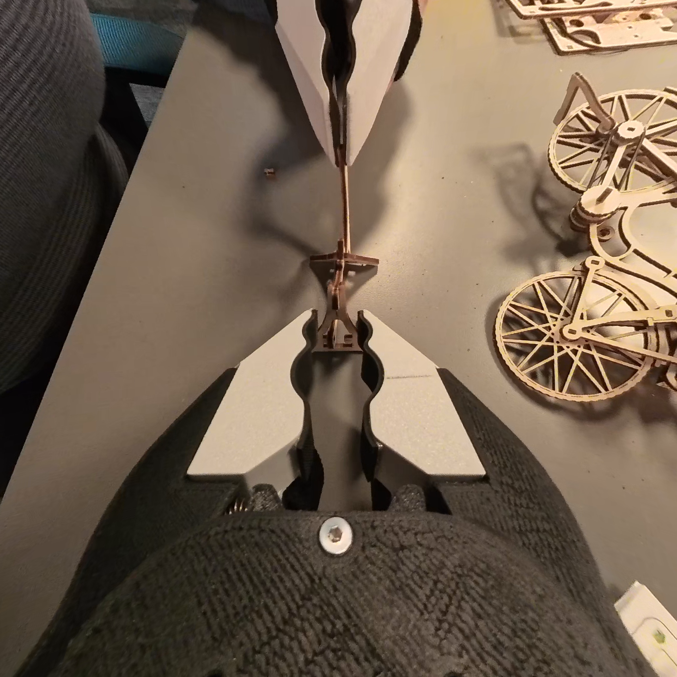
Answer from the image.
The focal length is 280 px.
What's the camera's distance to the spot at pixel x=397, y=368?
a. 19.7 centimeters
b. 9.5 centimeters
b.
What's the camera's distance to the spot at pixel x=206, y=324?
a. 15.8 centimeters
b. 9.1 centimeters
a.
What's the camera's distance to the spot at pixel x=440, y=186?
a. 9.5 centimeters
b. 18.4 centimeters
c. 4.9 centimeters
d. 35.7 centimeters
b.
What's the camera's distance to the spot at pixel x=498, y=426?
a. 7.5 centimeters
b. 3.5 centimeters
a.
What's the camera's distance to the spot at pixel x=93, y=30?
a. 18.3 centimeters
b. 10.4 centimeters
a.
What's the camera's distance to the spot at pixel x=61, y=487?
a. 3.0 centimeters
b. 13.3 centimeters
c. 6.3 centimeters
b.
